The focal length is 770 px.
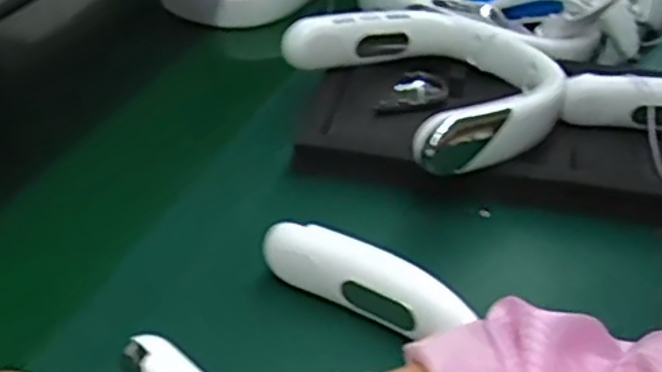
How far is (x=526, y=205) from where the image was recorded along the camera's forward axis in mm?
637

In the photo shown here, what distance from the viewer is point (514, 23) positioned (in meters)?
0.871

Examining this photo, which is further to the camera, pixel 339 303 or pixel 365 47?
pixel 365 47

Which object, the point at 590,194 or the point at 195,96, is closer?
the point at 590,194

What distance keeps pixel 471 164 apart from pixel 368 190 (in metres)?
0.093

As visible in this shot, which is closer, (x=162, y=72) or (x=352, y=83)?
(x=352, y=83)

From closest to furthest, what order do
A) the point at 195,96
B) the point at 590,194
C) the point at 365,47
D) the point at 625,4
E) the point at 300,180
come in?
the point at 590,194, the point at 300,180, the point at 365,47, the point at 625,4, the point at 195,96

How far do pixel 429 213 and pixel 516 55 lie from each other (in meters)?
0.186

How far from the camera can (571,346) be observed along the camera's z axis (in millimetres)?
321

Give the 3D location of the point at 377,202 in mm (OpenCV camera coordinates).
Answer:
(40, 15, 674)

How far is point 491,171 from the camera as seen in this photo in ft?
2.079

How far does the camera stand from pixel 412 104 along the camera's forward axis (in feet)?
2.448

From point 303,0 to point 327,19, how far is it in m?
0.226

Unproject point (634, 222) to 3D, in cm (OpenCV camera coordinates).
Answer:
(24.7, 3.1, 64.1)

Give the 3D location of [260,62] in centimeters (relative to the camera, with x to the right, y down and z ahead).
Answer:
(-8.1, -14.0, 88.1)

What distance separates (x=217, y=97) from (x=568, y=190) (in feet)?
1.473

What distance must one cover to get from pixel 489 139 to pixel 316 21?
0.198m

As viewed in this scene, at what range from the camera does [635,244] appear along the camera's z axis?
24.57 inches

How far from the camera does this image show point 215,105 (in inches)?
36.14

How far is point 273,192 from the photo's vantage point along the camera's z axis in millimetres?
687

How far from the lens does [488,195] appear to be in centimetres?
63.8

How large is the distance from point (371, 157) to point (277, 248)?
15.1cm

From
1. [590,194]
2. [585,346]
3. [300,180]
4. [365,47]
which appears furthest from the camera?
[365,47]
